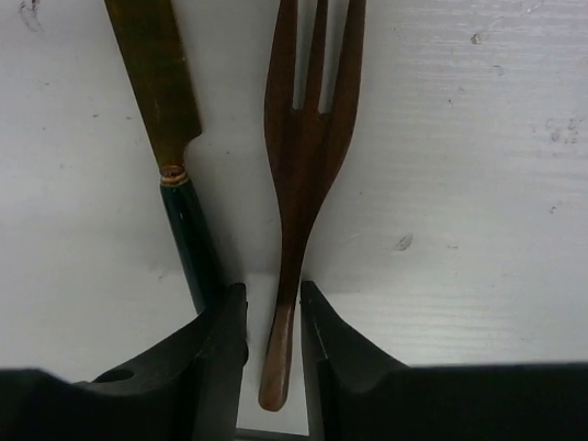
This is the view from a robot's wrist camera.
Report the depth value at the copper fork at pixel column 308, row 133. 11.6 cm
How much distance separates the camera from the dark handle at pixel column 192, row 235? 13.5 cm
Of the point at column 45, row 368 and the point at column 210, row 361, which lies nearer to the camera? the point at column 210, row 361
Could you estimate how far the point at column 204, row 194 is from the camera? 13.4 cm
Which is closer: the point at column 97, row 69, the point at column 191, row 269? the point at column 97, row 69
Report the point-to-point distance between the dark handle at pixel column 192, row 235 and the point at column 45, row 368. 12.2 cm
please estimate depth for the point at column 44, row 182 13.9 cm
